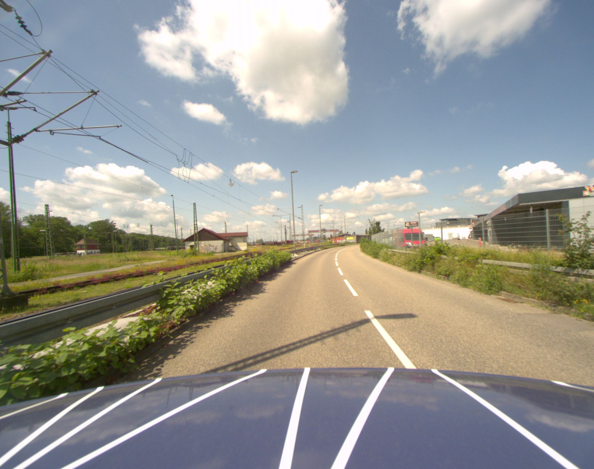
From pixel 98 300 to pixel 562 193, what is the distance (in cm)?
2422

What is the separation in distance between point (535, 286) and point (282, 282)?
26.0 ft

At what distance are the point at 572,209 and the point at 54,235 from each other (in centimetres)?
8070

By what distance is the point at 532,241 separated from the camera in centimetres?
969

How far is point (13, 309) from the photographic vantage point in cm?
832

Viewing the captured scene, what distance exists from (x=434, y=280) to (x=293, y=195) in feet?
74.5

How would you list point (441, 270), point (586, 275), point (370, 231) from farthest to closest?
1. point (370, 231)
2. point (441, 270)
3. point (586, 275)

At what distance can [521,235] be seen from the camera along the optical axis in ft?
33.0

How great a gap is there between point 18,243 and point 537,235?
31867 millimetres

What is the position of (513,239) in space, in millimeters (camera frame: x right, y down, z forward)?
(9404, 202, 10300)

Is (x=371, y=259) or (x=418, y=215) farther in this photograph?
(x=371, y=259)

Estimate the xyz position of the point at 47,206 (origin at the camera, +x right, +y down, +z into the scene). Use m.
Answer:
(-53.23, -5.90, 55.74)

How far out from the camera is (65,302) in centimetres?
996

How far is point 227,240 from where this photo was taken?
71.9m

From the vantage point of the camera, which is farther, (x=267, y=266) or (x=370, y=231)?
(x=370, y=231)

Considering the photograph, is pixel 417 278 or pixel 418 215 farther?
pixel 418 215

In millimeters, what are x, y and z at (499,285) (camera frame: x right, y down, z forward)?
(5410, 1359, 6298)

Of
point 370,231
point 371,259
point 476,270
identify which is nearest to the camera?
point 476,270

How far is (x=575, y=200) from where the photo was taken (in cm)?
1357

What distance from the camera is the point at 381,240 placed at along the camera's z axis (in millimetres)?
29683

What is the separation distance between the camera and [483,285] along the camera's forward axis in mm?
6705

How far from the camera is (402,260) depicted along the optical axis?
1396 cm

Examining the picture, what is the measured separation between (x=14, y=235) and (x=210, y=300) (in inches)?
926
